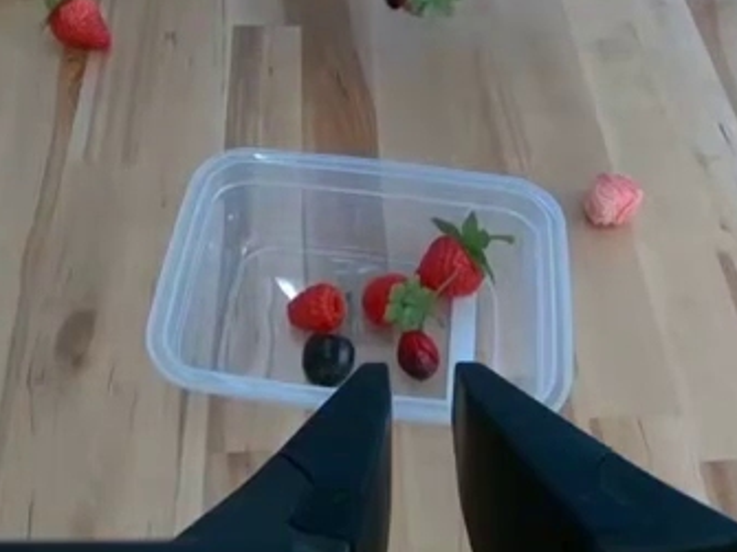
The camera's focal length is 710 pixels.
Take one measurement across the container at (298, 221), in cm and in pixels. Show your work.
Actual size ≈ 18.7 cm
Opposite edges: (163, 263), (570, 310)
Apparent size = √((570 − 163)² + (310 − 263)²) = 410 px
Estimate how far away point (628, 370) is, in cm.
34.4
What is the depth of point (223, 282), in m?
0.356
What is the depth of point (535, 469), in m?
0.070
